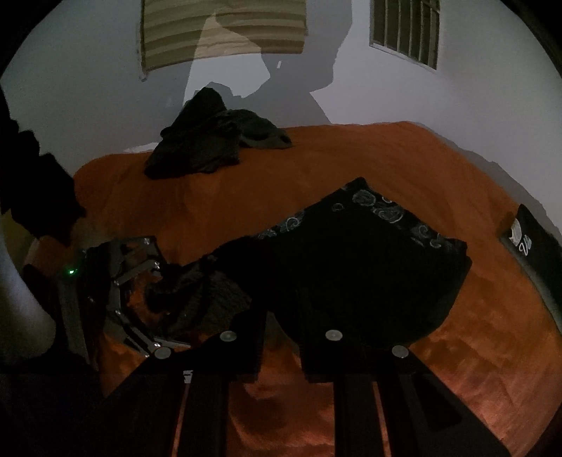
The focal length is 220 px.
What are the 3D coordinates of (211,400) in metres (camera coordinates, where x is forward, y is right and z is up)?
(0.053, -0.023, -0.054)

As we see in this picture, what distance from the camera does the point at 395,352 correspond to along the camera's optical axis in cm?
7.2

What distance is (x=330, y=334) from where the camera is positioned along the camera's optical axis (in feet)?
0.289

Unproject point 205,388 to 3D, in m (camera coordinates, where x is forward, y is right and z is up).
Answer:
(0.057, -0.026, -0.053)

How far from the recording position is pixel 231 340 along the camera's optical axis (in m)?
0.084

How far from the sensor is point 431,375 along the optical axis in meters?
0.054

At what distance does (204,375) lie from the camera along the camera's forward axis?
0.208ft

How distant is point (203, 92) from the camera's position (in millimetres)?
580

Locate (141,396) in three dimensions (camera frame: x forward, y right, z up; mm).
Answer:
(46, -47, -54)

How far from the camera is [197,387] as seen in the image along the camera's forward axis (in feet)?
0.186

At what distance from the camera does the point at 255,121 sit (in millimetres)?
683

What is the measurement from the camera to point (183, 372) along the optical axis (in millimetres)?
63
